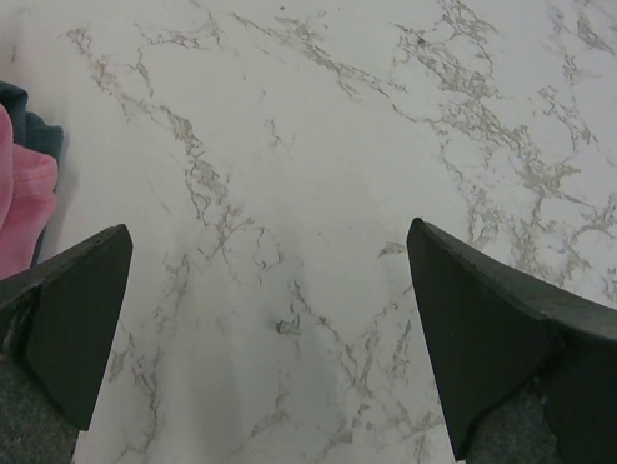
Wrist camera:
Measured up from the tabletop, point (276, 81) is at 0 mm.
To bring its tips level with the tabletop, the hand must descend 77 mm.
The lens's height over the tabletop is 215 mm.
